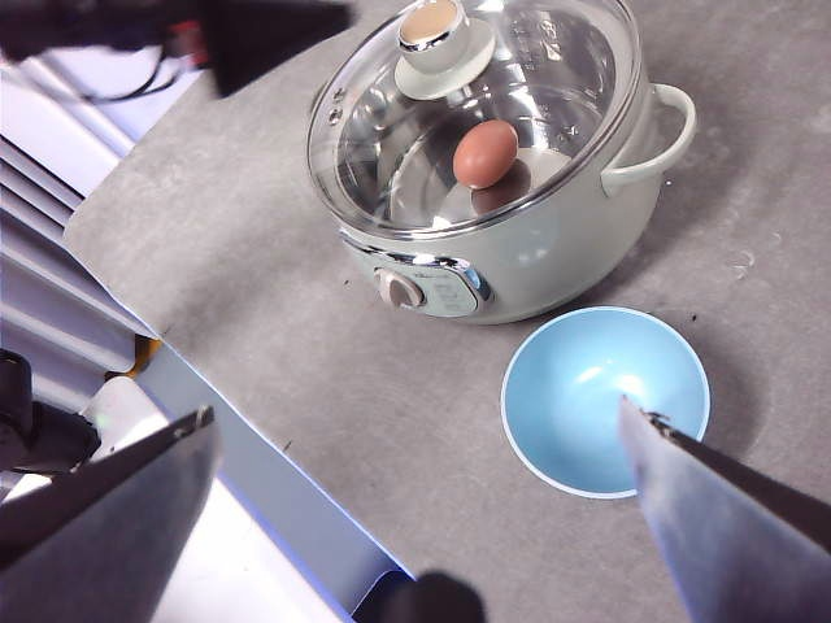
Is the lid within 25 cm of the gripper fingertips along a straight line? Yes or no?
No
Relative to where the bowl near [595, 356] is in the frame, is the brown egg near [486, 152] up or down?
up
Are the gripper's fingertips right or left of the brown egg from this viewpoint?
left
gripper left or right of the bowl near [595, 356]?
left
